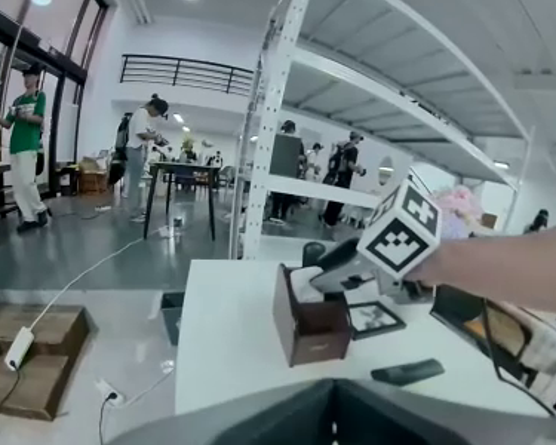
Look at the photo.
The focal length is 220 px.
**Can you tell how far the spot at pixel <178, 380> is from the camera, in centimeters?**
about 26.5 centimeters

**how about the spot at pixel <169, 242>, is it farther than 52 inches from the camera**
yes

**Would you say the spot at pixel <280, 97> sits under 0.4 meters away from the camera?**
no

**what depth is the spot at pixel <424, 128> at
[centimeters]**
about 96.6 centimeters

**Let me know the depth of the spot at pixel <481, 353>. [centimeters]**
about 31.8 centimeters

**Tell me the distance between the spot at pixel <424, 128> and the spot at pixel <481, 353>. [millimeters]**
about 1057 millimeters

